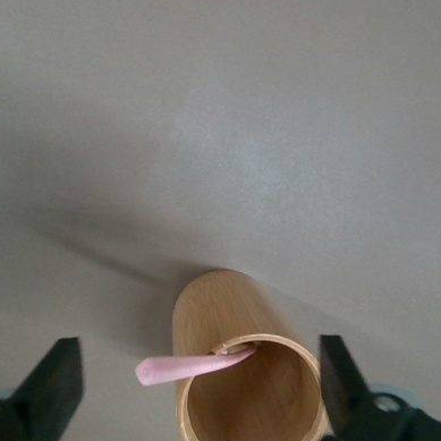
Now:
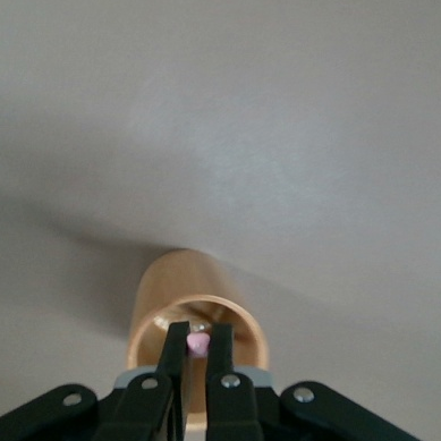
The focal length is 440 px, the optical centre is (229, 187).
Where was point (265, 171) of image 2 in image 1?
[314, 189]
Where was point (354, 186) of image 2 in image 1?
[406, 209]
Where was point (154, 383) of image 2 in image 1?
on the gripper
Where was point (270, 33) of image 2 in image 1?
[327, 41]
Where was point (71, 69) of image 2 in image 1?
[113, 72]
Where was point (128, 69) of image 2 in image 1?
[174, 74]
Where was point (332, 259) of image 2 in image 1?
[379, 285]
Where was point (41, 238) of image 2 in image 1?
[72, 252]
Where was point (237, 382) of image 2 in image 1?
on the gripper
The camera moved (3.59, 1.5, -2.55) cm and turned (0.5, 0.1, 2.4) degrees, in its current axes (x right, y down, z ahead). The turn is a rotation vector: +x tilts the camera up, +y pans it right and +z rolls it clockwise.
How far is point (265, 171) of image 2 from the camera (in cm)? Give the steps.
In image 1: (314, 189)
Lens distortion: small
With the camera's turn undone = (314, 189) rotated by (-0.5, -0.1, -2.4) degrees = (313, 189)
Parallax in x = 313 - 265 = 48 px
Pixels from centre = 313 - 229 = 84 px
Depth = (focal length * move right - pixels from centre * move ahead) / parallax = (440 * 3.59 - 84 * (-2.55)) / 48 = (1579.6 - (-214.2)) / 48 = 1793.8 / 48 = 37.4 cm
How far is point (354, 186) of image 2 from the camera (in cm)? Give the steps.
In image 1: (406, 209)
Lens distortion: small
With the camera's turn undone = (406, 209) rotated by (-0.5, -0.1, -2.4) degrees = (406, 205)
Parallax in x = 406 - 354 = 52 px
Pixels from centre = 406 - 229 = 177 px
Depth = (focal length * move right - pixels from centre * move ahead) / parallax = (440 * 3.59 - 177 * (-2.55)) / 52 = (1579.6 - (-451.35)) / 52 = 2030.95 / 52 = 39.1 cm
